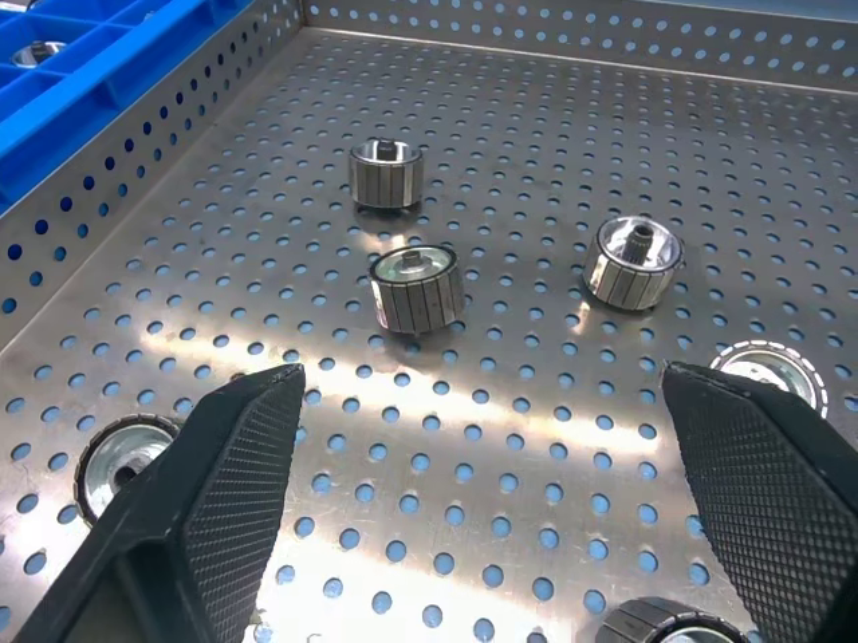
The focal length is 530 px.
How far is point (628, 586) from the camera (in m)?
0.173
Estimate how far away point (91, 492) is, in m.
0.167
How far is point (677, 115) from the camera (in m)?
0.353
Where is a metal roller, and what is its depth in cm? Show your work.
Pixel: (385, 168)
Opposite edges: (350, 174), (422, 174)
Size in the image = 422 - 350 = 72 px
Actual size ≈ 3.8 cm
Distance = focal length * actual size / size in the image = 530 * 3.8 / 72 = 28.0 cm
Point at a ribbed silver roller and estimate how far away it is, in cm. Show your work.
Pixel: (416, 280)
Opposite edges: (375, 297), (462, 281)
Size in the image = sqrt((462 - 375)^2 + (297 - 281)^2) = 88 px
Actual size ≈ 3.7 cm
Distance = focal length * actual size / size in the image = 530 * 3.7 / 88 = 22.3 cm
